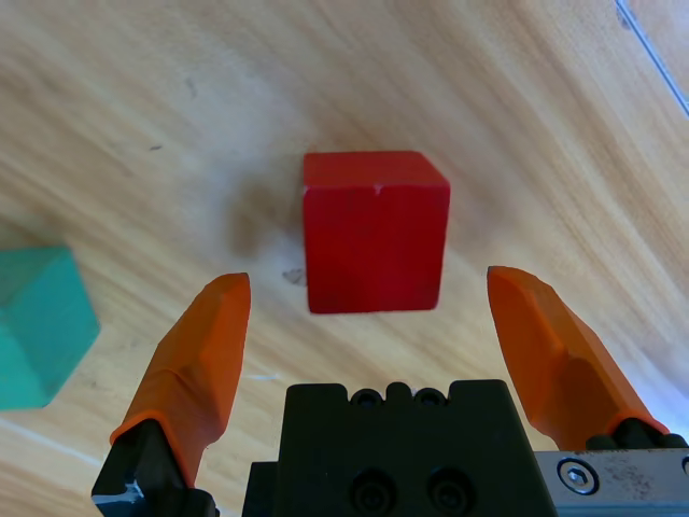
**Question:** Find the depth of the red cube located at 374,229.
**Answer:** ~11.6 cm

**Question:** what is distance of point 465,299 to the camera
**Answer:** ~17.7 cm

**Question:** Tell me the distance between point 465,299 and the red cube located at 374,229.
**Answer:** ~7.9 cm

